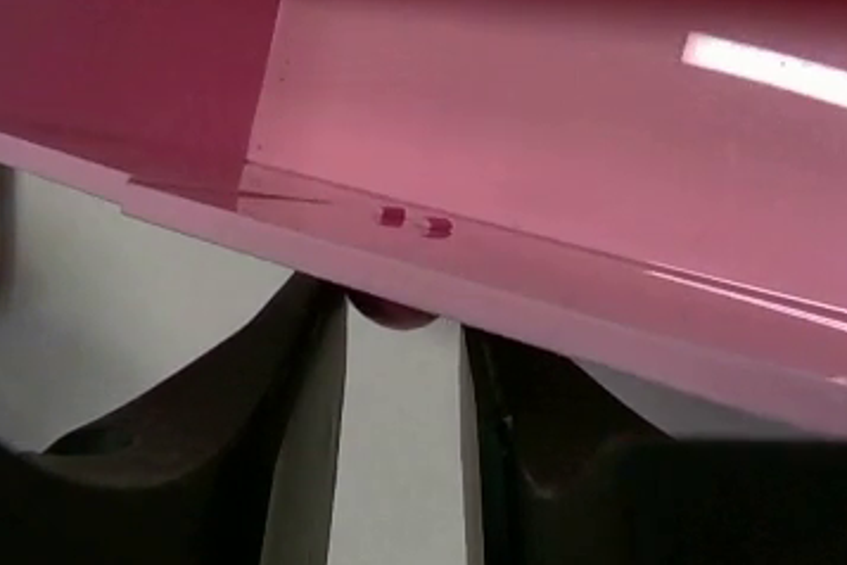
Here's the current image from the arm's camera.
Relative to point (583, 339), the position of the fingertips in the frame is higher.
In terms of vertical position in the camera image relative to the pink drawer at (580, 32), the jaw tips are further down.
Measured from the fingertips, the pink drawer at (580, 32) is 5.6 centimetres away.
